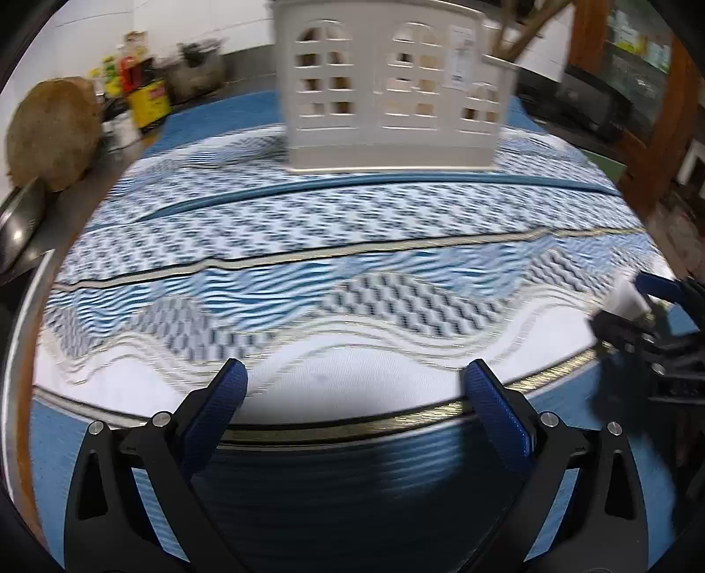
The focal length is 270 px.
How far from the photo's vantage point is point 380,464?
0.093 m

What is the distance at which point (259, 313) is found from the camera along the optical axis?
133 millimetres

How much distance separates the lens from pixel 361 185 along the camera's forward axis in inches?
7.88

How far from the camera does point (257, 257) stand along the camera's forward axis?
0.156m

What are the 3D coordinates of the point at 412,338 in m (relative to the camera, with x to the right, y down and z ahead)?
(0.027, 0.025, 0.126)

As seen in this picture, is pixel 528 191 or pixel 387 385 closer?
pixel 387 385

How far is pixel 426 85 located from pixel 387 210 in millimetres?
99

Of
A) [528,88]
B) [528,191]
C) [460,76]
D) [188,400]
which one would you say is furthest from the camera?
[528,88]

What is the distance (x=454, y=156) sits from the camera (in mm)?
200

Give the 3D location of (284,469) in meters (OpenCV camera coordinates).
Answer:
(-0.029, 0.075, 0.090)

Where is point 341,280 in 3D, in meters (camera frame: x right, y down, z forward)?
(-0.008, -0.002, 0.146)

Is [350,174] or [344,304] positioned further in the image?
[350,174]

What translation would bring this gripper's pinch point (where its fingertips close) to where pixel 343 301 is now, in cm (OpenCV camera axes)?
(-0.6, -2.6, 0.8)

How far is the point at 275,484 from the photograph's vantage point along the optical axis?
86 millimetres

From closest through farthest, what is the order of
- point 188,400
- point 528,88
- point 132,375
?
point 188,400
point 132,375
point 528,88

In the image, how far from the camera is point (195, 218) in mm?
175

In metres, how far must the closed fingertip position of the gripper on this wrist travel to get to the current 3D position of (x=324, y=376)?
0.021

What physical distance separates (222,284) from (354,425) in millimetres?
104

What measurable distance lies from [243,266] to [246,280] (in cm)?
1.1

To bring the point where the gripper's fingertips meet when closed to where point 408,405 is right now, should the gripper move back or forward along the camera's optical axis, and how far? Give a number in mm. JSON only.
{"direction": "back", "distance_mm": 23}

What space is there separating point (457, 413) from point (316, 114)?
202 millimetres

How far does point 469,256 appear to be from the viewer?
0.518 ft

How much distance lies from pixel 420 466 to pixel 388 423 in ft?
0.078

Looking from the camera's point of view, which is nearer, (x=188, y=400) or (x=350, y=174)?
(x=188, y=400)

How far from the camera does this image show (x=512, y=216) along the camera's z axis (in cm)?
18.4

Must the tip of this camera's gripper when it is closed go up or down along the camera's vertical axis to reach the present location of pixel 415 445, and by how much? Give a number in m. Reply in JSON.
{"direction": "down", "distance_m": 0.032}
